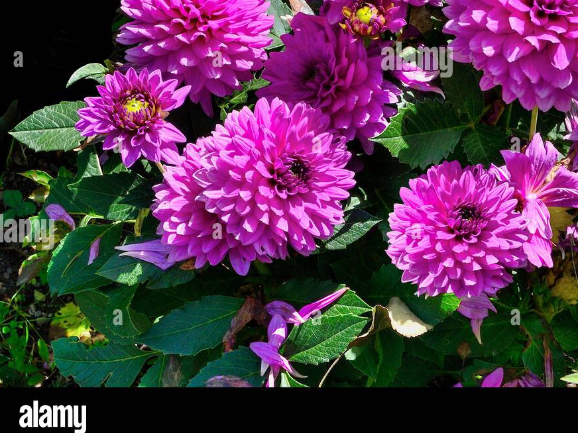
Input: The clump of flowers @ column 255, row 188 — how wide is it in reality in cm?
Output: 15.0
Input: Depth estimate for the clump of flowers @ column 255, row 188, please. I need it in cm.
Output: 85.5
